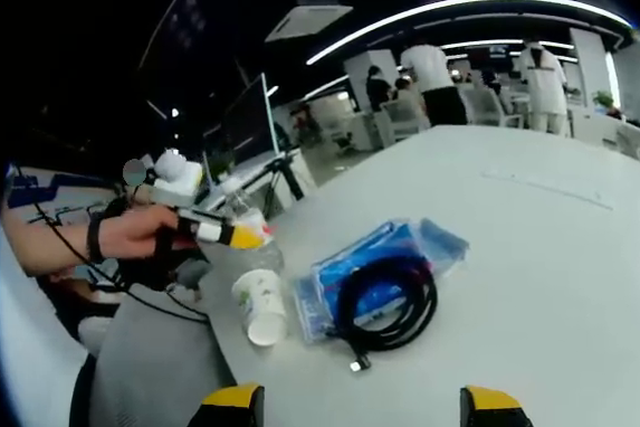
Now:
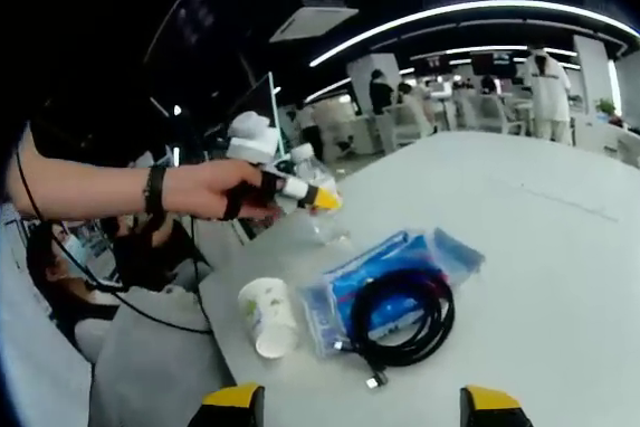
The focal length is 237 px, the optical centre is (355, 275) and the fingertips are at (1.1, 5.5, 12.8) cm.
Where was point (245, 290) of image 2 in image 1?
[239, 282]
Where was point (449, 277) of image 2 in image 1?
[433, 264]
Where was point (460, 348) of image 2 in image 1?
[444, 333]
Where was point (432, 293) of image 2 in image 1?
[416, 280]
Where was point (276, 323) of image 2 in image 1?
[267, 312]
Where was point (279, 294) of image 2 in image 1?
[270, 285]
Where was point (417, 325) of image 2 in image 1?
[400, 311]
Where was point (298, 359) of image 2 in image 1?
[288, 346]
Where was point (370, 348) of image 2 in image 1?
[354, 333]
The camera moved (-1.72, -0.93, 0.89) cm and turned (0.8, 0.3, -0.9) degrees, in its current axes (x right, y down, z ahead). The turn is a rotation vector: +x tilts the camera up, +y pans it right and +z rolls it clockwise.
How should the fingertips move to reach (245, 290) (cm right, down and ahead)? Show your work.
Match in image 1: (239, 282)
Lens distortion: small
Corrected for the turn = (239, 282) rotated by (-0.8, -0.3, 0.9) degrees = (237, 283)
Parallax in x = 237 - 245 = -8 px, too small to triangulate
Depth by eye ≈ 27.6 cm
Right of the camera ≈ -14.0 cm
Down from the camera ≈ 1.8 cm
From the fingertips = (right, down, depth) - fingertips = (-14.0, 1.8, 27.6) - (1.1, 5.5, 12.8) = (-15.1, -3.7, 14.8) cm
Would the fingertips close on that exact spot? no
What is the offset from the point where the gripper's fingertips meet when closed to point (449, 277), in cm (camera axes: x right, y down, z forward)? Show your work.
Match in image 1: (433, 264)
Lens distortion: too large to triangulate
Depth by eye ≈ 24.6 cm
Right of the camera ≈ 10.3 cm
Down from the camera ≈ 0.2 cm
From the fingertips = (right, down, depth) - fingertips = (10.3, 0.2, 24.6) - (1.1, 5.5, 12.8) = (9.2, -5.3, 11.8) cm
Would the fingertips close on that exact spot? no
